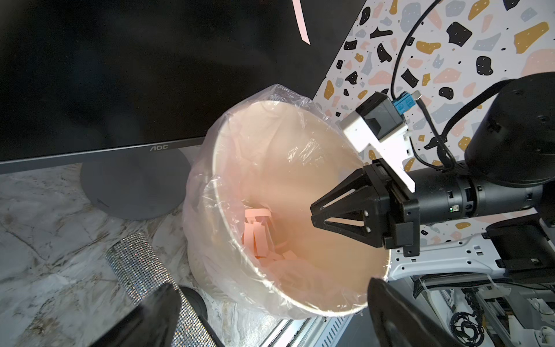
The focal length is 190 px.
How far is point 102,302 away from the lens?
1.027 ft

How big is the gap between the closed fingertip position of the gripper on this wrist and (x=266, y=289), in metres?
0.067

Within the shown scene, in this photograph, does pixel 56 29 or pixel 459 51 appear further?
pixel 459 51

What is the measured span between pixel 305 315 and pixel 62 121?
278 mm

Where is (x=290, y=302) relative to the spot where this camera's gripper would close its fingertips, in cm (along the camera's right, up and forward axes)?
(1.3, -4.1, 6.1)

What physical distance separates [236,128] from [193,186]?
0.088 m

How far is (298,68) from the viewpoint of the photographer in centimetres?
32.3

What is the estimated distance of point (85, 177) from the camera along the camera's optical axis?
36.9cm

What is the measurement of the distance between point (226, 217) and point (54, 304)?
347 millimetres

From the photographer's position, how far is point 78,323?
0.291 meters

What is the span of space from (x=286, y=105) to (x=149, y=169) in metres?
0.336

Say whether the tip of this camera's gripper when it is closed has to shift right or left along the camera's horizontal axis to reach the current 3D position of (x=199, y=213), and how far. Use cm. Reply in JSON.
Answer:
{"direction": "left", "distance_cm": 6.6}

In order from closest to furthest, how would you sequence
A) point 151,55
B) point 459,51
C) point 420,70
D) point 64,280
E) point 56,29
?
point 56,29
point 151,55
point 64,280
point 459,51
point 420,70

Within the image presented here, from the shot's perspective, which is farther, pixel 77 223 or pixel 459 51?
pixel 459 51

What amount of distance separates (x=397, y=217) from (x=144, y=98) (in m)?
0.288

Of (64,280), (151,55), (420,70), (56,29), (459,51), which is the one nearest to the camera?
(56,29)

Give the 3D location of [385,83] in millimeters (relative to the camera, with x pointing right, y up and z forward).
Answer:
(364, 296, 633)

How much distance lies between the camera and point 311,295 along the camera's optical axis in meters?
0.185

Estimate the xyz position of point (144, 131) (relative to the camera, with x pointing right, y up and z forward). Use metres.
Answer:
(-0.160, 0.056, 0.239)

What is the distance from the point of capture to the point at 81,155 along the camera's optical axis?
216mm

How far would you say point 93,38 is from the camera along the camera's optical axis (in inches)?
5.89

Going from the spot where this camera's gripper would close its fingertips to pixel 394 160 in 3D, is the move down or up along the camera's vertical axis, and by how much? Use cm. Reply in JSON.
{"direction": "up", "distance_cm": 6.9}

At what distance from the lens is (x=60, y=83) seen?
15.9cm

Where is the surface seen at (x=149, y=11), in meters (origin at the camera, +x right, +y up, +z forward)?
(-0.100, 0.128, 0.156)

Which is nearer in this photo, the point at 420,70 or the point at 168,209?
the point at 168,209

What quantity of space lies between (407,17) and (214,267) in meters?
0.773

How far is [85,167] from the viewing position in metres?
0.375
